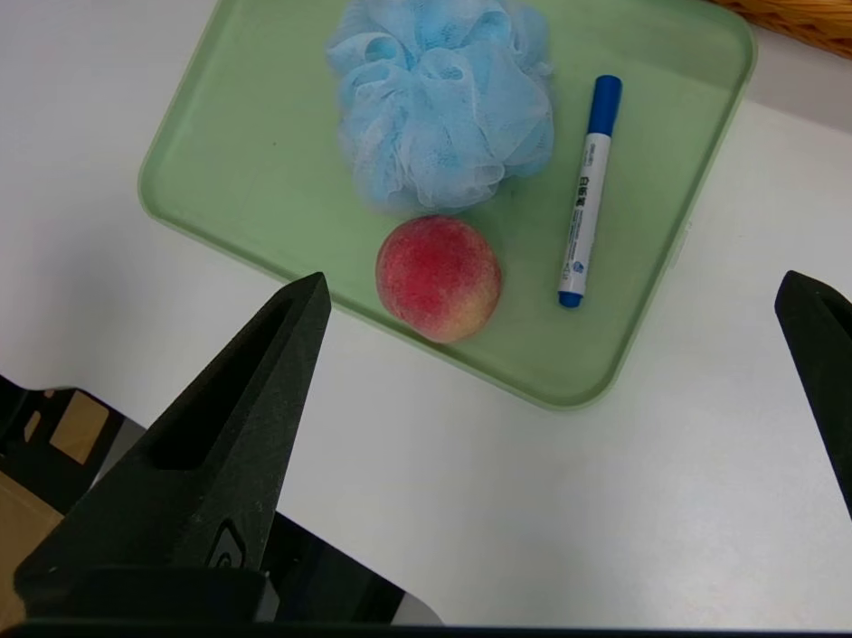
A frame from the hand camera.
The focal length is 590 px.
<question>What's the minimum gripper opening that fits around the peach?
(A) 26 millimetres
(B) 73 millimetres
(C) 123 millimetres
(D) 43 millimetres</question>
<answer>B</answer>
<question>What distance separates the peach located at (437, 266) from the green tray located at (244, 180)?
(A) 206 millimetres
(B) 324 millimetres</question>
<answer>A</answer>
